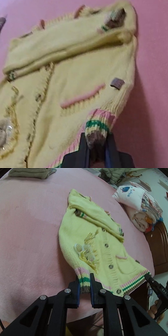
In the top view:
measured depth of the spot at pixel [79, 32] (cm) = 33
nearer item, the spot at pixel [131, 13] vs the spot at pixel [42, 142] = spot at pixel [42, 142]
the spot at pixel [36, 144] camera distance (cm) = 23
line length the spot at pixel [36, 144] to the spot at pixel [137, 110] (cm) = 14
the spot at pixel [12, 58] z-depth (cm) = 41
